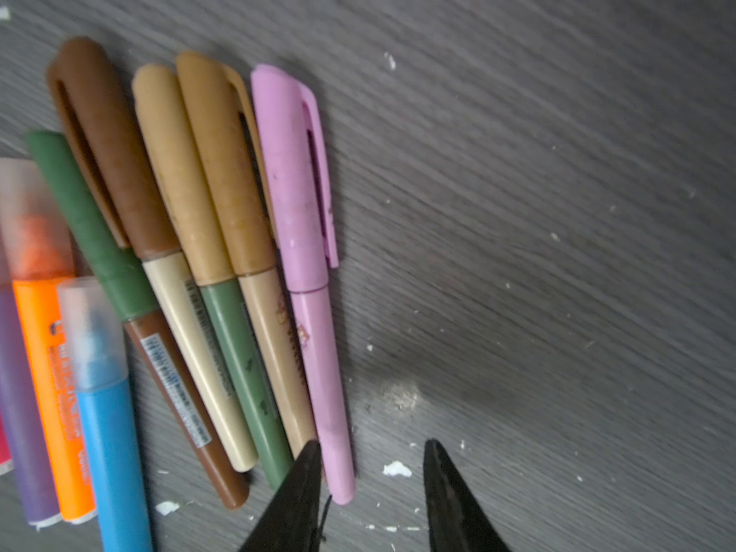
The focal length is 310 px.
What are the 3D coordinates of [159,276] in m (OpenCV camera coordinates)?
(-0.066, 0.000, 0.100)

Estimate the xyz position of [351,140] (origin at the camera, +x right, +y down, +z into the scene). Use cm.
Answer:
(-0.5, -3.9, 9.5)

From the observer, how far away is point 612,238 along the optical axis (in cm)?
9.2

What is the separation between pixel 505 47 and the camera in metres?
0.08

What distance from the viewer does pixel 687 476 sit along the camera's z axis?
0.11 m

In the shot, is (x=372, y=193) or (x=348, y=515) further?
(x=348, y=515)

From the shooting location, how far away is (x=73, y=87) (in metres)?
0.09

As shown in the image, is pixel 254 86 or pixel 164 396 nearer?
pixel 254 86

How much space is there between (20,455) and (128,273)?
8.9 cm

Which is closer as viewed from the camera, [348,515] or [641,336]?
[641,336]

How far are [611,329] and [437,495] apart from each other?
0.248ft

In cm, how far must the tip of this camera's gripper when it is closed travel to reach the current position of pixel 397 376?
2.6

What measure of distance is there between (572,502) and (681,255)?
0.09 m

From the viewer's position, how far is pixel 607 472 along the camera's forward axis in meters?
0.11

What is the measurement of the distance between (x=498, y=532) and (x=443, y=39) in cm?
16.5

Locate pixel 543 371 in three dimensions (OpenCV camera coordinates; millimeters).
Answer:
(60, 31, 104)

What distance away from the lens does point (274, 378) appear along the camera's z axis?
0.348 ft

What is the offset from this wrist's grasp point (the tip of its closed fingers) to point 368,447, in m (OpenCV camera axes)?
(-0.001, 0.011, 0.026)

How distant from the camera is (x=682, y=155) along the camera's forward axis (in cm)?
8.5

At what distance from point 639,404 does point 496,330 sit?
2.18 inches

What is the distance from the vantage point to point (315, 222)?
0.306 ft

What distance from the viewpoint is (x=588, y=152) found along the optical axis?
0.09m

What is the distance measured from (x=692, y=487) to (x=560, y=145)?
4.91 inches

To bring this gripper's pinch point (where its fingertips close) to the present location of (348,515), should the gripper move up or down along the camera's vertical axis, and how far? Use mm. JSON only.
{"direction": "down", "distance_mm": 42}

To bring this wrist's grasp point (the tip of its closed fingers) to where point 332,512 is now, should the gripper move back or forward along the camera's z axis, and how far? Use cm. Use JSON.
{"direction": "back", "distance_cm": 2.8}
